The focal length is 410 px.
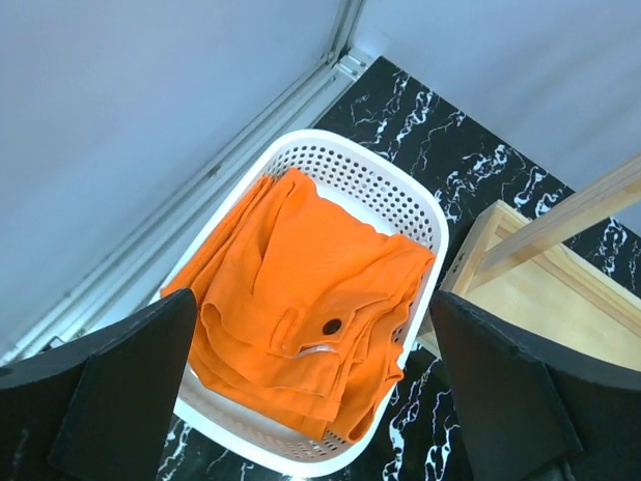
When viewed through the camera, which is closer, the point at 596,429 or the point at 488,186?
the point at 596,429

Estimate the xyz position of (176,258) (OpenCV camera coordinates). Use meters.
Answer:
(-0.181, 0.023, 0.509)

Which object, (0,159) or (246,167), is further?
(246,167)

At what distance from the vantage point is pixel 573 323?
0.574 m

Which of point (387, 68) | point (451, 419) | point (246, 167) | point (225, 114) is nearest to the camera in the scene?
point (451, 419)

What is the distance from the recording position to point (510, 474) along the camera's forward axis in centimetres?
9.0

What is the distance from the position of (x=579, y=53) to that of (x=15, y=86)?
0.643m

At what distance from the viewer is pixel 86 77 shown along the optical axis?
0.308 meters

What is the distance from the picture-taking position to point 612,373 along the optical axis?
7.3 cm

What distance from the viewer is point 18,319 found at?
16.77 inches

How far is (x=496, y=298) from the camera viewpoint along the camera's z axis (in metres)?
0.560

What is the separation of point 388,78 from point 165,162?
41.5 cm

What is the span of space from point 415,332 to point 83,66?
1.232 feet

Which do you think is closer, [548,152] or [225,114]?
[225,114]

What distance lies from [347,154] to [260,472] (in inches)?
14.73

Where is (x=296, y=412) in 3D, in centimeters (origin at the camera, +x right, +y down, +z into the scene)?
(-2.3, 15.9, 37.0)

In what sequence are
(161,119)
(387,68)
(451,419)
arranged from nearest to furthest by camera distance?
(161,119) → (451,419) → (387,68)

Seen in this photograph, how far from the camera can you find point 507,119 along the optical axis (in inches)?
26.61

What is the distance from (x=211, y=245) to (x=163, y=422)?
29.3 centimetres

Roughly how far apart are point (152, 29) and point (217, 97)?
0.533 ft

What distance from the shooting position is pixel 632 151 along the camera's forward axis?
60.3cm

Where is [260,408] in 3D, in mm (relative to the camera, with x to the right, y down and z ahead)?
(-59, 168, 398)

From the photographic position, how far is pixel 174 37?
1.194 feet
